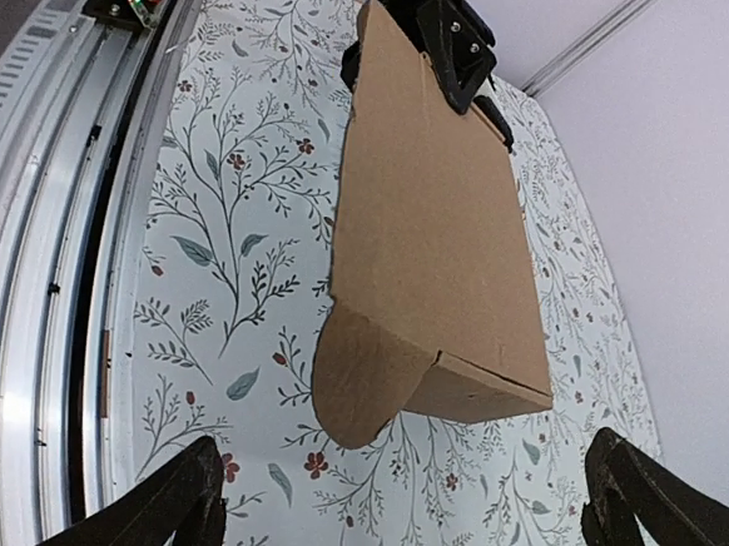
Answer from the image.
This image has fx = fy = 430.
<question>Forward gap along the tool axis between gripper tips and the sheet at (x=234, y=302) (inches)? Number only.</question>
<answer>7.0</answer>
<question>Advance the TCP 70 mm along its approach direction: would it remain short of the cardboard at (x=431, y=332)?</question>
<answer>No.</answer>
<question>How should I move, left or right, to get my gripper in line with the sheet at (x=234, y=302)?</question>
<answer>left</answer>
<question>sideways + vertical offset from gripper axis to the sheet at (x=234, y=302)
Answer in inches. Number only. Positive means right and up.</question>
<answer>-4.5, -2.7</answer>
